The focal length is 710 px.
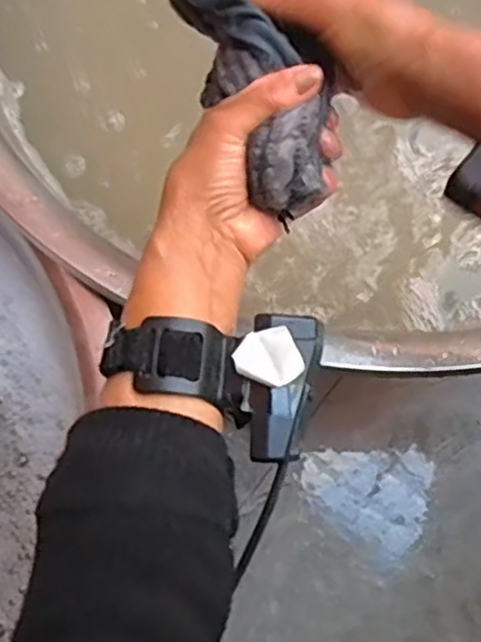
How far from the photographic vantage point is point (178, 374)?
0.313 meters

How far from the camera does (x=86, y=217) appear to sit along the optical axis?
0.537 m

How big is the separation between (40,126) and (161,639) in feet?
1.399

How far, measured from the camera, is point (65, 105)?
1.872ft

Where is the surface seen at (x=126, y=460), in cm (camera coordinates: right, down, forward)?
(-4.5, 5.6, 28.9)

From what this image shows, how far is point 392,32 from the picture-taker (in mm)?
327

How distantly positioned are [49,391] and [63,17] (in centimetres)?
31.1

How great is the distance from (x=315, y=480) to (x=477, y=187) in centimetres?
36.0

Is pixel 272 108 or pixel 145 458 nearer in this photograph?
pixel 145 458

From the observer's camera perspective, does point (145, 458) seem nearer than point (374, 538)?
Yes

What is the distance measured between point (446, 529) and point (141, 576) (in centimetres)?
39.8

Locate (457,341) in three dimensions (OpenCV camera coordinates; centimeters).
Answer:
(13.7, 1.3, 43.7)

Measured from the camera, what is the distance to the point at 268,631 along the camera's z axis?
22.58 inches

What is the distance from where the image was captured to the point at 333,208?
529mm

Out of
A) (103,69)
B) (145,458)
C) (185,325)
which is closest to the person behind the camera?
(145,458)

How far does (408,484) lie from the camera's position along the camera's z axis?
0.605 meters

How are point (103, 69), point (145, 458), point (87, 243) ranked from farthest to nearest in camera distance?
point (103, 69) → point (87, 243) → point (145, 458)

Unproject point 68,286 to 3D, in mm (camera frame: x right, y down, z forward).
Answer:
(-117, -24, 493)

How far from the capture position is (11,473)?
504 mm

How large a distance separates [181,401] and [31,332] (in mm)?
249

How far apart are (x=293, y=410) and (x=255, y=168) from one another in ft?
0.383

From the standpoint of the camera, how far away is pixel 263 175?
1.111ft

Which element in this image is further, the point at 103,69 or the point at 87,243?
the point at 103,69
